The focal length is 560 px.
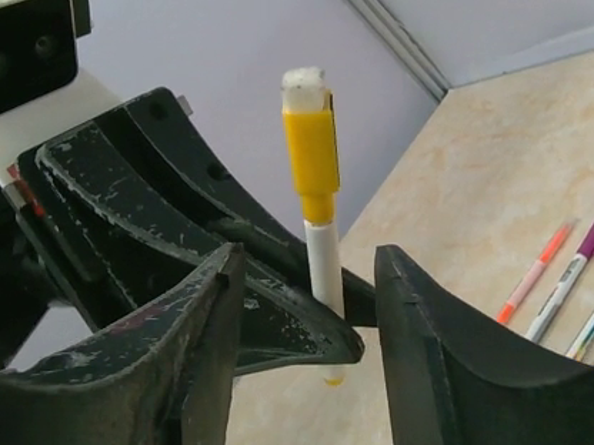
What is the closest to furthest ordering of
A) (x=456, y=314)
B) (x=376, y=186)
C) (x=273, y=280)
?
1. (x=456, y=314)
2. (x=273, y=280)
3. (x=376, y=186)

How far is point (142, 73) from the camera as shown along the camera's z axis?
787mm

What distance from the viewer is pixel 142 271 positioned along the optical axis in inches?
7.70

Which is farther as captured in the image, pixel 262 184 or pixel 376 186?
pixel 376 186

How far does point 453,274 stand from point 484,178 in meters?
0.144

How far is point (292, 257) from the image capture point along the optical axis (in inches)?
7.38

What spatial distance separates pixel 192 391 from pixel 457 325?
0.046 metres

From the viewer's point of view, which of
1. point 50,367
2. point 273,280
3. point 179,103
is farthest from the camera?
point 179,103

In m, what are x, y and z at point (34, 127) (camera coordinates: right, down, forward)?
(-0.096, -0.035, 0.206)

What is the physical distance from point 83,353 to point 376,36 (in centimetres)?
92.3

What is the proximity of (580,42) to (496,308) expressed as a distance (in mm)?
413

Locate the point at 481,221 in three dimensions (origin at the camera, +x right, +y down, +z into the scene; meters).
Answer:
(0.203, -0.001, 0.604)

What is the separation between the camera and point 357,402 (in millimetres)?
561

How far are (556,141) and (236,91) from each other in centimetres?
46.1

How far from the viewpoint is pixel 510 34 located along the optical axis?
785mm

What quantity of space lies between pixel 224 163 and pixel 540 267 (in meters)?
0.490

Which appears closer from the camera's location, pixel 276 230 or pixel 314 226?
pixel 314 226

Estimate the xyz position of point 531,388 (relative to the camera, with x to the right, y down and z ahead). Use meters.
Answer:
(0.022, 0.016, 0.053)

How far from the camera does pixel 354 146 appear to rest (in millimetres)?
918

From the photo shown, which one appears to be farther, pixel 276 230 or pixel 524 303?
pixel 524 303

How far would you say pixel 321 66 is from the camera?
2.921 ft

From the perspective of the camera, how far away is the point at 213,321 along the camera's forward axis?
4.64 inches

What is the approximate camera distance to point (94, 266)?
19.5 cm
